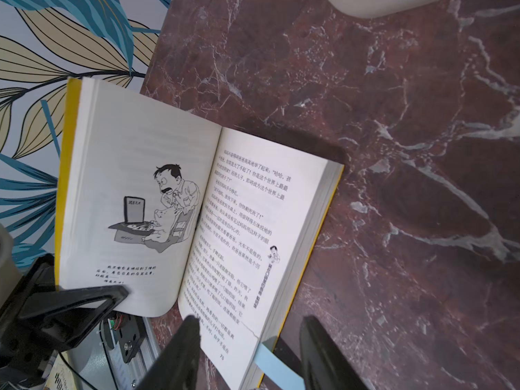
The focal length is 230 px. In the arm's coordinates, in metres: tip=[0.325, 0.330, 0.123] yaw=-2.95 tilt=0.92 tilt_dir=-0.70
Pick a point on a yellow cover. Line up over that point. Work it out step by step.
Yellow cover: pixel (73, 85)
Where the gripper would land: (341, 290)
Offset right in the image ≈ -0.114 m
Offset up in the image ≈ 0.127 m
Image right, in the arm's axes = (cos(yaw), sin(yaw)) = (cos(-2.95), sin(-2.95)) = (-0.982, -0.190)
Image up, in the arm's axes = (-sin(yaw), cos(yaw)) = (0.190, -0.982)
Move = offset right * image right + offset up * image up = -0.114 * (-0.982, -0.190) + 0.127 * (0.190, -0.982) = (0.136, -0.103) m
Target = tip + move = (0.325, 0.330) + (0.136, -0.103) = (0.461, 0.227) m
Length of the move = sqrt(0.136^2 + (-0.103)^2) = 0.171 m
Lined up already (within 0.02 m)? 0.171 >= 0.02, so no
